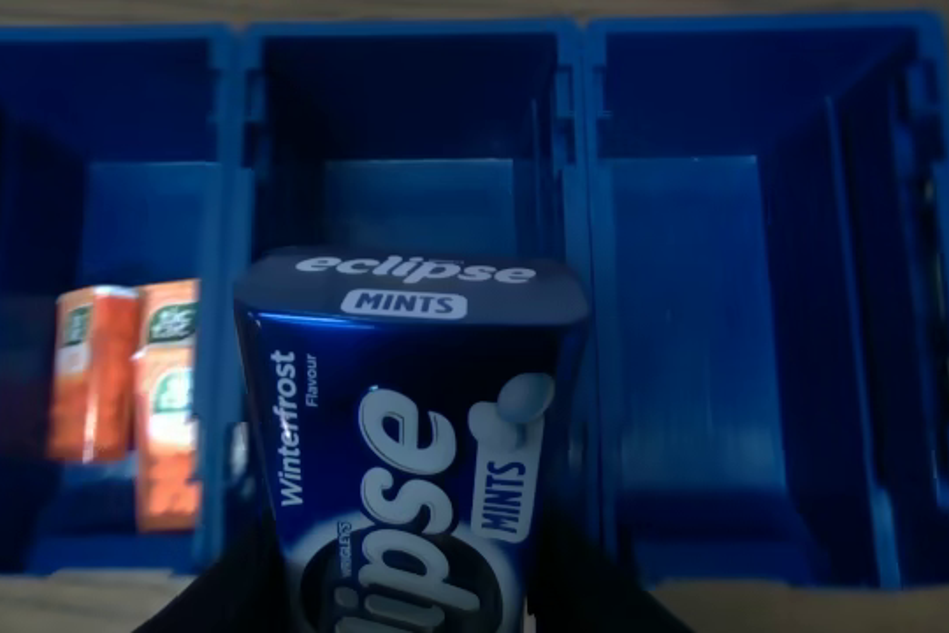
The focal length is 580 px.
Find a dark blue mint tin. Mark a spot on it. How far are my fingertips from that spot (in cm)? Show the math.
Where the fingertips would meet: at (429, 499), depth ≈ 9.9 cm
Dark blue mint tin: at (415, 438), depth ≈ 6.4 cm
Forward = object depth - fingertip depth = 6.4 - 9.9 = -3.5 cm
Right of the fingertips ≈ -0.2 cm
Down from the fingertips ≈ -1.8 cm
Distance = sqrt(forward^2 + right^2 + down^2) = sqrt((-3.5)^2 + (-0.2)^2 + (-1.8)^2) = 3.9 cm
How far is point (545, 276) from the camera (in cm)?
6.7
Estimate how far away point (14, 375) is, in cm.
19.3
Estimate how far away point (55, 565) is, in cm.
19.5
